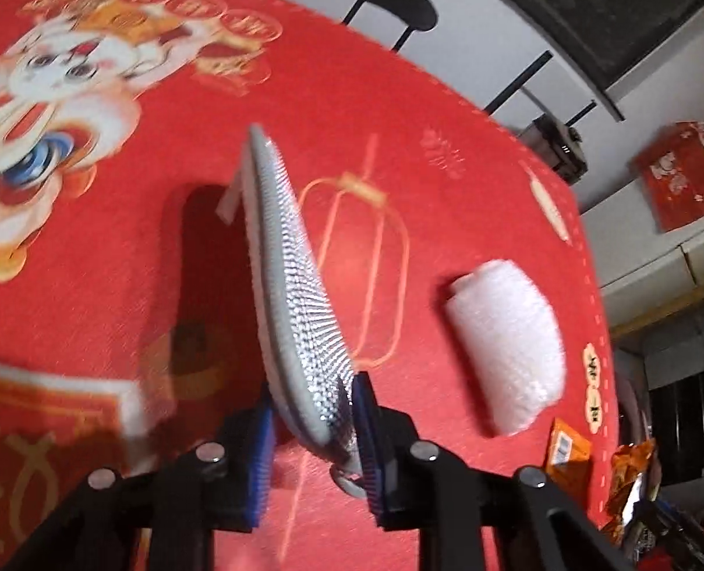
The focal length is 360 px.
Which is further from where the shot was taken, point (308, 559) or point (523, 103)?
point (523, 103)

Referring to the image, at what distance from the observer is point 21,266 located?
5.06 inches

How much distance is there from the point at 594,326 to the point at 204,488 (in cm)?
51.4

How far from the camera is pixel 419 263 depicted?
10.71 inches

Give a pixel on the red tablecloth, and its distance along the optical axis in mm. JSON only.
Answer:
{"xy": [84, 285], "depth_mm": 147}

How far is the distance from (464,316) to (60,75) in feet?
1.212

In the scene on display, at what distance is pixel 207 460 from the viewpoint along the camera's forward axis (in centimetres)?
6.6

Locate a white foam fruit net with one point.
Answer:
(506, 343)

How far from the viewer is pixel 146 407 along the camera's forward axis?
0.142 m

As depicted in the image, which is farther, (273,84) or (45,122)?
(273,84)

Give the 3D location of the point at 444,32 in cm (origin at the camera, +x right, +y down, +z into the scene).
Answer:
(35.8, -91.1, 102.9)

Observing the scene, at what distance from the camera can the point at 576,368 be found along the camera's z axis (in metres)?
0.348

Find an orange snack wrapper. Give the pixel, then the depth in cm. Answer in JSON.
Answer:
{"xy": [570, 445], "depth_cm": 28.6}

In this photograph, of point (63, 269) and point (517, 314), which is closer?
point (63, 269)

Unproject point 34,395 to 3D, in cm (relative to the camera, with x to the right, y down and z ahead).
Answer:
(-14.8, 5.1, 11.2)

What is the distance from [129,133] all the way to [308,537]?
27.2 cm

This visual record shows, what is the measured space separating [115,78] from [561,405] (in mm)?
501

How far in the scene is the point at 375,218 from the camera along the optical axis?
0.268 m

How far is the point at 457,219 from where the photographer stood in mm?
324

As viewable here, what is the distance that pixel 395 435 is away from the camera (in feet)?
0.269
